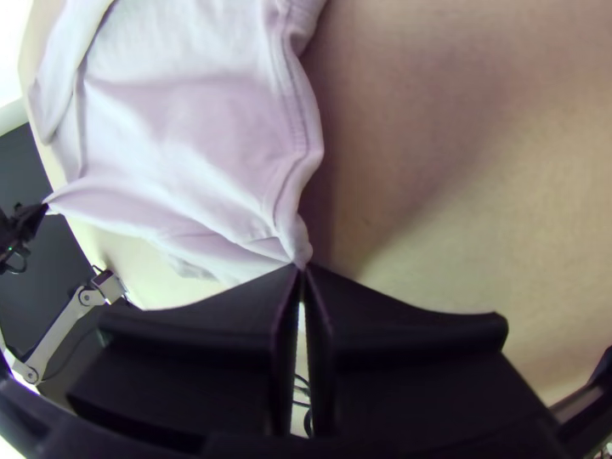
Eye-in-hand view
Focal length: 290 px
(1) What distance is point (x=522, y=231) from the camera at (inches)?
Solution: 4.9 inches
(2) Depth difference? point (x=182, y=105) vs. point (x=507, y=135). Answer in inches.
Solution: 2.7 inches
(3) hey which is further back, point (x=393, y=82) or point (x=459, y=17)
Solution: point (x=393, y=82)
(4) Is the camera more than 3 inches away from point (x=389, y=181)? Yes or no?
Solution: yes
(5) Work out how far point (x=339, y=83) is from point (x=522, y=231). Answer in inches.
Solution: 4.9 inches
